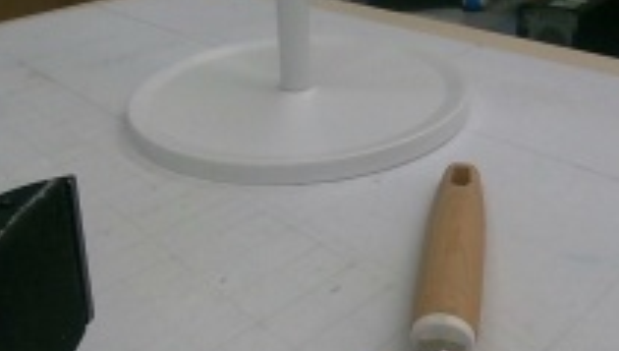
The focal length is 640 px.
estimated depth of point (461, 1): 2.89 metres.
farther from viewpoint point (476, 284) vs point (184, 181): Point (184, 181).
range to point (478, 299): 0.21 metres.
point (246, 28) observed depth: 0.56 metres.
